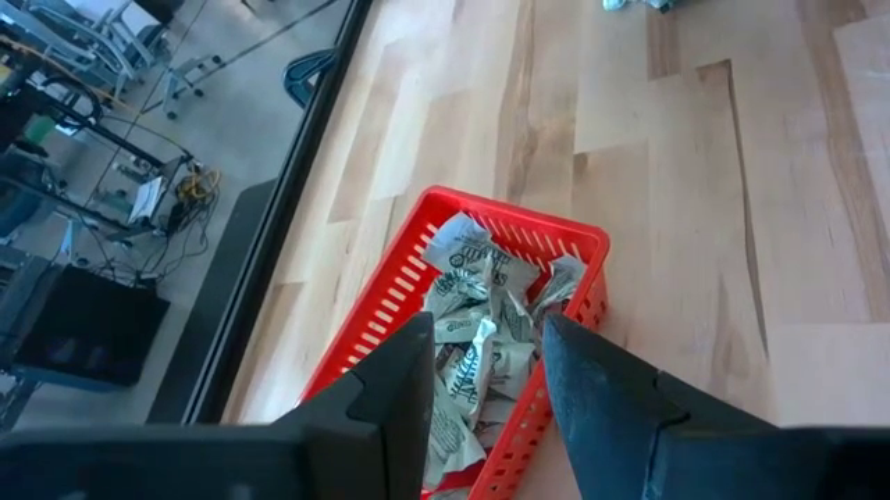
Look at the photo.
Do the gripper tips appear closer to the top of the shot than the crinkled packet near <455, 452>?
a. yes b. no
a. yes
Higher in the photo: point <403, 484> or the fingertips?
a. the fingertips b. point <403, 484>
a. the fingertips
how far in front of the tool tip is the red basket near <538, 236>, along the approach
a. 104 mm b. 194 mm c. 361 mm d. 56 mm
a. 104 mm
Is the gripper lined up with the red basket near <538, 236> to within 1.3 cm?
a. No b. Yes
a. No
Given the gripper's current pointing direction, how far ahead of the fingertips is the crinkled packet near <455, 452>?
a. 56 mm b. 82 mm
a. 56 mm
